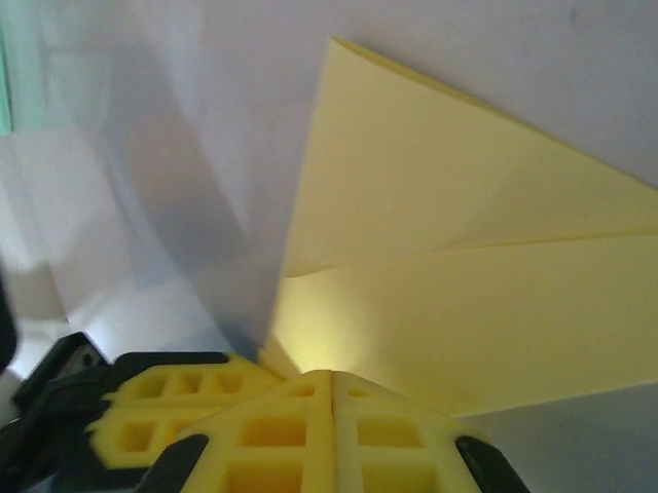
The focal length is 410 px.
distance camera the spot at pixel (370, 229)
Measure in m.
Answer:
roughly 0.091 meters
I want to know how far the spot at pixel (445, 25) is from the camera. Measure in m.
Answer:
roughly 0.066 meters
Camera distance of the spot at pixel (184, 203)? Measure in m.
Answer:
roughly 0.163 meters
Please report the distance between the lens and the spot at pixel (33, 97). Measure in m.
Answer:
roughly 0.320 meters
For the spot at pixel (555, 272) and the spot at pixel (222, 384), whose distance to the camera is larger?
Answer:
the spot at pixel (222, 384)
